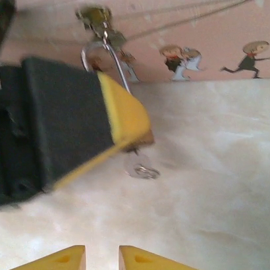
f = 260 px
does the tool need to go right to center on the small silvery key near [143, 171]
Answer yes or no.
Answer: yes
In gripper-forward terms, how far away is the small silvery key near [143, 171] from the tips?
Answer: 9 centimetres
